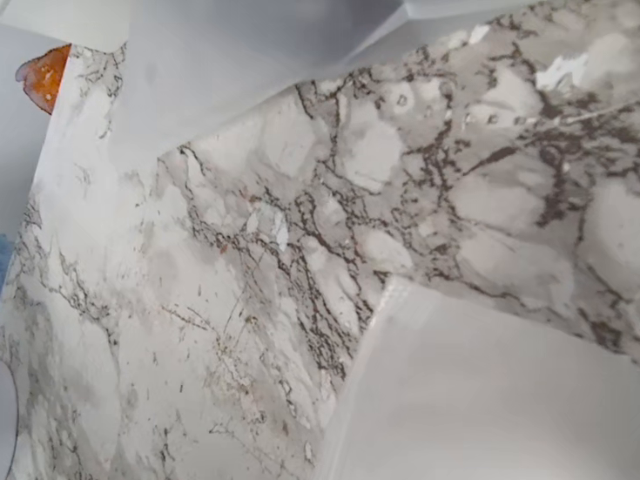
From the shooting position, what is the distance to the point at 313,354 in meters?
0.197

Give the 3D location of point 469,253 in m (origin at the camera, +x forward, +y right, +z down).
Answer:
(0.166, 0.040, 0.004)

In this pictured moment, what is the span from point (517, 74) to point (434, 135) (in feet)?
0.087

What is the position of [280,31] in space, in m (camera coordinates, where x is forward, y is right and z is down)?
(0.185, -0.013, -0.057)

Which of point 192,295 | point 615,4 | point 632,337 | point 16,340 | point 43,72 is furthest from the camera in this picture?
point 43,72

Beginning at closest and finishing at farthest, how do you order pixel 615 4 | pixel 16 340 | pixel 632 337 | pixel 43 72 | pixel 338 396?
1. pixel 632 337
2. pixel 615 4
3. pixel 338 396
4. pixel 16 340
5. pixel 43 72

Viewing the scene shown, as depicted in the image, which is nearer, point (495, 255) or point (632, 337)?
point (632, 337)

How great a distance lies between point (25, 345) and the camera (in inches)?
14.57

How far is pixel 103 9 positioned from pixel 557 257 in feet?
0.871

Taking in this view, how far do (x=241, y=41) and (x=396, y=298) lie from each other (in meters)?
0.092

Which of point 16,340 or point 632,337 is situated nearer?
point 632,337

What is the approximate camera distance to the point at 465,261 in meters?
0.167

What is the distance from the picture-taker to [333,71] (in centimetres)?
19.3

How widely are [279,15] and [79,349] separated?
8.51 inches

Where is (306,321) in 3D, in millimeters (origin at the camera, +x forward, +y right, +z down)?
(202, -6, 27)

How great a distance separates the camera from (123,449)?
268 millimetres

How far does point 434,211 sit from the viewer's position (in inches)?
6.99

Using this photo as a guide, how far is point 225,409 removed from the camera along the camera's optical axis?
22.2 cm

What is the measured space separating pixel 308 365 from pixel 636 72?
119 millimetres

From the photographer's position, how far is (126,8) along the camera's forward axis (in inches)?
12.69

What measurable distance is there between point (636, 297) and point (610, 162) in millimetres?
31

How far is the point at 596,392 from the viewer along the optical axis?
5.38 inches
